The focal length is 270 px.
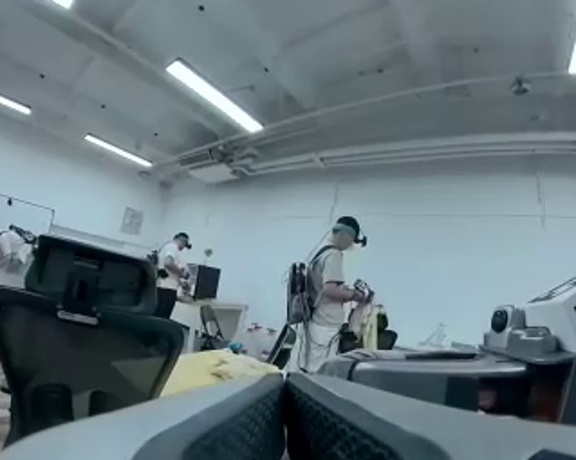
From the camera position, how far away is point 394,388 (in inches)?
5.62

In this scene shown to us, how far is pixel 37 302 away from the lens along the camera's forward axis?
19.58 inches

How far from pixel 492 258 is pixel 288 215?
8.959 ft

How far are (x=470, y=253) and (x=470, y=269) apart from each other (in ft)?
0.591

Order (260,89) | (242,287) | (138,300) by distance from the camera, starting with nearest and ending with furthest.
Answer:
(138,300) → (260,89) → (242,287)

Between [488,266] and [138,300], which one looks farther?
[488,266]

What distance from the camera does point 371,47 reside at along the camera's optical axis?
8.940 ft

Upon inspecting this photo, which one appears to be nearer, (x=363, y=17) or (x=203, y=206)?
(x=363, y=17)

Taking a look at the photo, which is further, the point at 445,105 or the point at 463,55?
the point at 445,105

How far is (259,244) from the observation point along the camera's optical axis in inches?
166.36

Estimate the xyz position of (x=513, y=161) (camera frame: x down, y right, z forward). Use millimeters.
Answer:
(-811, 2636, 2642)

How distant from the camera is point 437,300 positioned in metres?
2.759

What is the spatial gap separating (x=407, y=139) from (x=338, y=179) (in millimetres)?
1081

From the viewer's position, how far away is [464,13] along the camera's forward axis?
1.990 metres

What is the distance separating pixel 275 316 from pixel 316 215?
61.34 inches

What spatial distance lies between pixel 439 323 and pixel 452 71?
2955 millimetres

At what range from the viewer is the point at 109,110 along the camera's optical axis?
398.2 cm

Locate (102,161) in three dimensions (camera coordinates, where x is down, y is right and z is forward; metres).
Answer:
(-1.395, -3.699, 4.719)

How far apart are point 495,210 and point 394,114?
171.7 cm

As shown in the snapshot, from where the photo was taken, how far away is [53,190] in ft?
13.063

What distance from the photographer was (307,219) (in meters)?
3.903

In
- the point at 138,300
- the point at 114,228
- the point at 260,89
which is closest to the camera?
the point at 138,300

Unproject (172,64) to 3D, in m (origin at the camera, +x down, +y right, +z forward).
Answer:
(-1.538, -1.049, 2.172)
